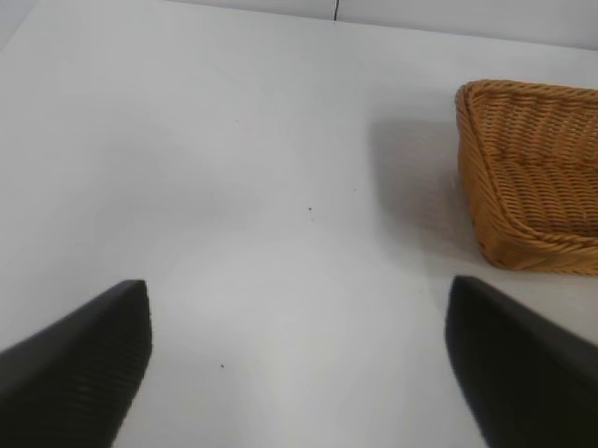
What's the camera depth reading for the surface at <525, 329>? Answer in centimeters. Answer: about 9.2 centimetres
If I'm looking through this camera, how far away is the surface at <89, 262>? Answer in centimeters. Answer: about 41.5 centimetres
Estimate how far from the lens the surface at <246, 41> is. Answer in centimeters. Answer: about 63.0 centimetres
